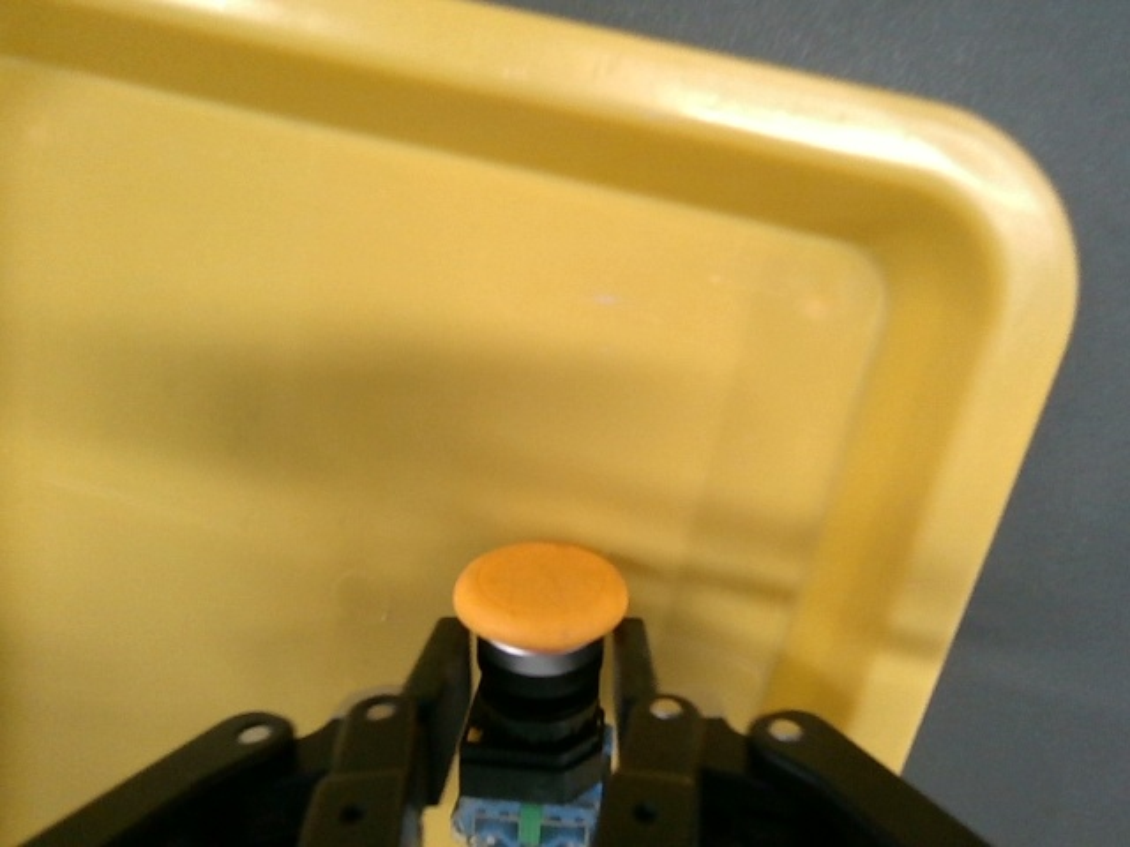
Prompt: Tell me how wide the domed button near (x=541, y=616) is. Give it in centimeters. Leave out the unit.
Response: 3.8

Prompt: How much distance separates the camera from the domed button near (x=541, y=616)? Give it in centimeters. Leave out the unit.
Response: 14.0

